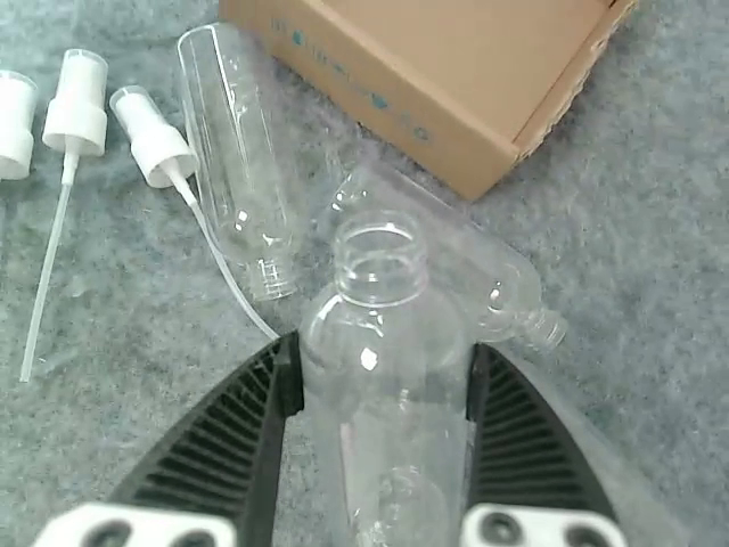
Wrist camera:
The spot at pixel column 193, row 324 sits 22.0 cm from the camera.
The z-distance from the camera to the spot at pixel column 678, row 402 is 24.5 cm.
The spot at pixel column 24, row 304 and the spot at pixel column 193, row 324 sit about 6.8 cm from each other.
